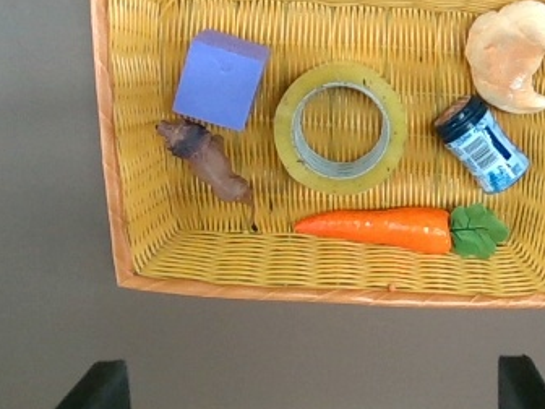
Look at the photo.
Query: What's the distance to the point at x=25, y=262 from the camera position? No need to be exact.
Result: ~65 cm
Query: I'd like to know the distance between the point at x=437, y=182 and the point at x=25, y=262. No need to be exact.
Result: ~40 cm
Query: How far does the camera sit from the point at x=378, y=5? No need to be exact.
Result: ~52 cm
